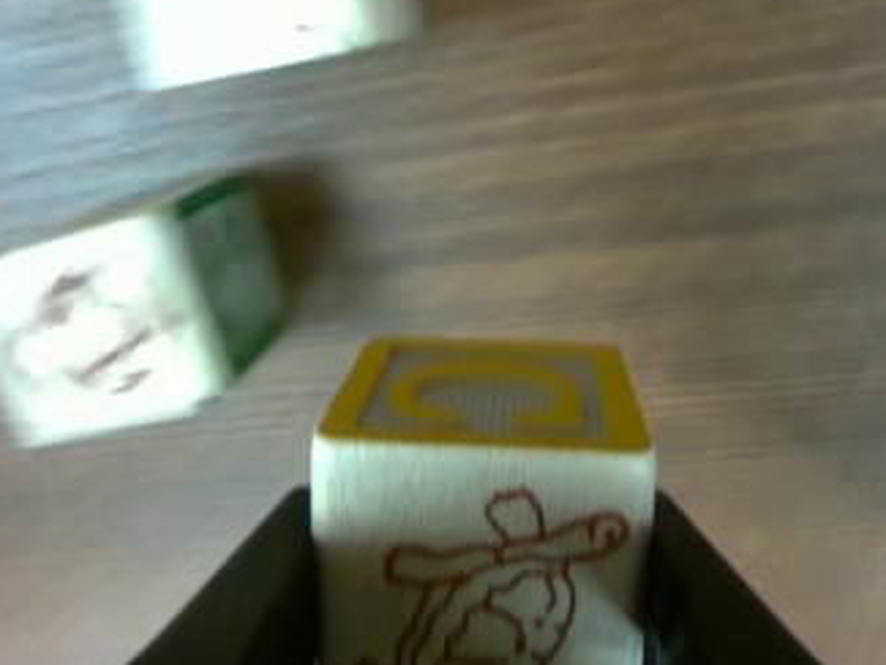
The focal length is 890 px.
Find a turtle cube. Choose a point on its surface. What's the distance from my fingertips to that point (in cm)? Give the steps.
Where the fingertips would meet: pixel (477, 532), depth ~ 9.5 cm
Turtle cube: pixel (483, 464), depth ~ 7.6 cm
Ahead = object depth - fingertip depth = 7.6 - 9.5 = -1.9 cm
Right of the fingertips ~ 0.1 cm
Down from the fingertips ~ -1.3 cm
Total distance = sqrt(ahead**2 + right**2 + down**2) = sqrt((-1.9)**2 + 0.1**2 + (-1.3)**2) = 2.3 cm
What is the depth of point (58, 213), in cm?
15.4
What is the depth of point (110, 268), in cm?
12.2
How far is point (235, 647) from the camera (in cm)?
6.2
